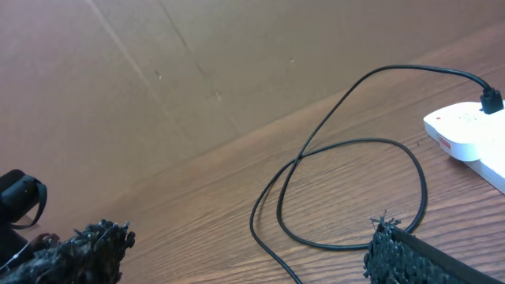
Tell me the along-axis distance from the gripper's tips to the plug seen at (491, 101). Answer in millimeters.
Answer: 160 millimeters
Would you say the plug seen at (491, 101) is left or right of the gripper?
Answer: right
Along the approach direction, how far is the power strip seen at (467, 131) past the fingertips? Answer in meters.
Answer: 0.161 meters
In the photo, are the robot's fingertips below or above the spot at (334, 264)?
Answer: above
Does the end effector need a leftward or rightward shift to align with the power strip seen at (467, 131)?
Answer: right
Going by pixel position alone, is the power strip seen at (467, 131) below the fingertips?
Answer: no
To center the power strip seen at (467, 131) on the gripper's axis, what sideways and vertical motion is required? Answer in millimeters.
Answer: 213 millimeters to the right, 24 millimeters down
